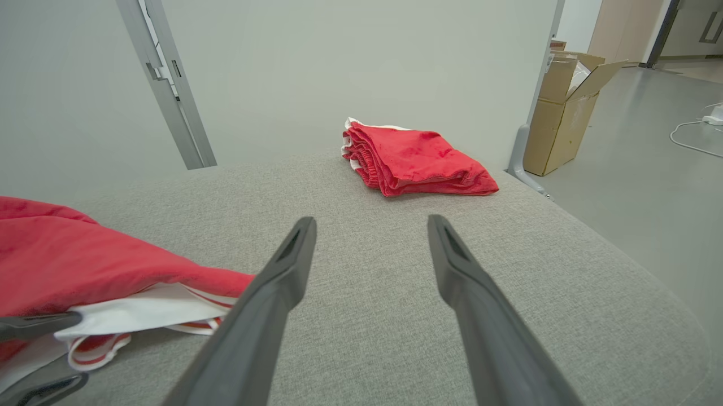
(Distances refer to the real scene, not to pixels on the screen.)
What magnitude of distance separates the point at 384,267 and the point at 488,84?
2.528 feet

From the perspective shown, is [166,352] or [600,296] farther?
[600,296]

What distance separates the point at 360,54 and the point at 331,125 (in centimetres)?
18.6

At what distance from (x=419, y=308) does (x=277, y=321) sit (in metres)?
0.165

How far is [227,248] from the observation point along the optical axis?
10.61 inches

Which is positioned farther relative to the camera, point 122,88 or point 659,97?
point 659,97

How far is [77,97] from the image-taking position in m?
0.578

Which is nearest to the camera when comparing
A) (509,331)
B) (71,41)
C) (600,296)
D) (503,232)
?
(509,331)

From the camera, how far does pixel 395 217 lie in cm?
30.3

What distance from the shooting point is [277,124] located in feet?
2.345

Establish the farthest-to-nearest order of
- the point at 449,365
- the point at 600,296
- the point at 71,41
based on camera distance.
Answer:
the point at 71,41, the point at 600,296, the point at 449,365

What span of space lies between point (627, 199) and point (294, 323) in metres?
1.366

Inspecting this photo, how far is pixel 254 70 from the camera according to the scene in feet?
2.094

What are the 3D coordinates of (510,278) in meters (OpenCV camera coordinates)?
(0.129, 0.065, 0.236)

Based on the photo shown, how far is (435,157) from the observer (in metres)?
0.380

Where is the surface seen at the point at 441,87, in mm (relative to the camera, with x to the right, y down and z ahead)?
(226, -319, 771)

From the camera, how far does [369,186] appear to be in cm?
34.0

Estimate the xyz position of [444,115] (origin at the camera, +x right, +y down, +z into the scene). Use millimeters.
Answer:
(249, -257, 821)

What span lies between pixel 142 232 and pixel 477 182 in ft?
1.245

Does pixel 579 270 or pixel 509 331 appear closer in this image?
pixel 509 331

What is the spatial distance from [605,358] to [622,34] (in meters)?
4.216

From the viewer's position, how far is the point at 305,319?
21.0cm

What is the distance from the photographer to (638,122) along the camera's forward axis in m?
1.666
